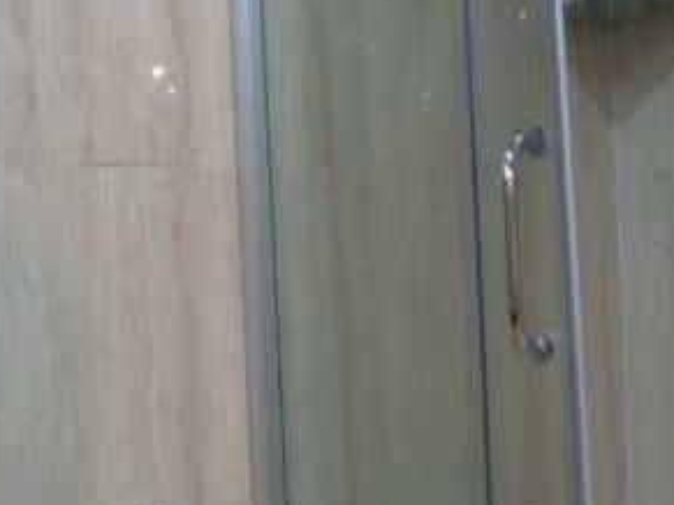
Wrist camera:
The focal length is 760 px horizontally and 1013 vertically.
> Depth check: which is nearer the camera, pixel (621, 144) or pixel (255, 237)? Answer in a sentence.
When pixel (621, 144) and pixel (255, 237) are compared by distance to the camera, the closer is pixel (255, 237).
> How far do you reckon pixel (151, 17) is from pixel (255, 237)? A rough figure will do. Answer in a sentence.
Pixel (151, 17) and pixel (255, 237) are 244 millimetres apart.
> How distant is pixel (390, 445) from pixel (621, 144)? A rough figure will do. Answer in a sentence.
Going straight from pixel (621, 144) to pixel (390, 445) covers 889 millimetres.
> So how far away from us is pixel (151, 17) in this picture? A rough figure will do. Answer in a sentence.
The distance from the camera to pixel (151, 17) is 935 millimetres.
